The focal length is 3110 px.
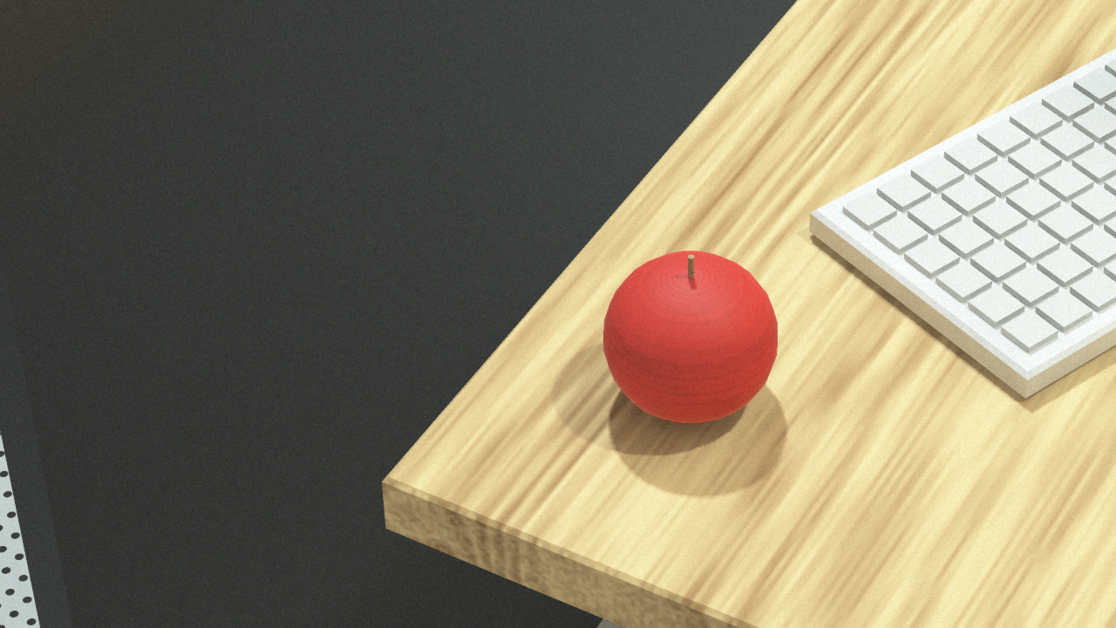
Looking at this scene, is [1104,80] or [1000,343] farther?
[1104,80]

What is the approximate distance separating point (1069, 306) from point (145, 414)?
409mm

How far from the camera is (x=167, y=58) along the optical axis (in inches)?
50.81

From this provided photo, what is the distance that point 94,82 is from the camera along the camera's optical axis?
4.094 feet

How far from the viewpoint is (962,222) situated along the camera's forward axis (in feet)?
4.211

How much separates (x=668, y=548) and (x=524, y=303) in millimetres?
532

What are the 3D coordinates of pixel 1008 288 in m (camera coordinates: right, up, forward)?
(0.182, 0.010, 1.255)

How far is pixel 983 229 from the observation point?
128.4 centimetres

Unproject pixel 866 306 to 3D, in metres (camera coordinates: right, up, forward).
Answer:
(0.126, 0.003, 1.272)

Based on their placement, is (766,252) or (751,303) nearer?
(751,303)

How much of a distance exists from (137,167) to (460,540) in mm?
223

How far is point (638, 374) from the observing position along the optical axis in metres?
1.192

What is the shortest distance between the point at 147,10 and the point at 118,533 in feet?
0.830

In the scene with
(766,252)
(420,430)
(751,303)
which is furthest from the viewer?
(420,430)

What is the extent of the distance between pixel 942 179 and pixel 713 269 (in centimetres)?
15.2

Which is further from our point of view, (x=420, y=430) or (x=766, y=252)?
(x=420, y=430)

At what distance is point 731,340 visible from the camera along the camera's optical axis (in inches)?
46.60

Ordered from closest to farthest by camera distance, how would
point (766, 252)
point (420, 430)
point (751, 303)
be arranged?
point (751, 303), point (766, 252), point (420, 430)

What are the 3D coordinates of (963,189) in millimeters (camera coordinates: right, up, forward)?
(169, 52, 1299)

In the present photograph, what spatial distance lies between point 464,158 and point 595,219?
0.189 meters

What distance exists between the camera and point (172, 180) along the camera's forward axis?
52.19 inches

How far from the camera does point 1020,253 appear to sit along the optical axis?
4.170 ft

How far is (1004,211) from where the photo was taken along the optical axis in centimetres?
128.8
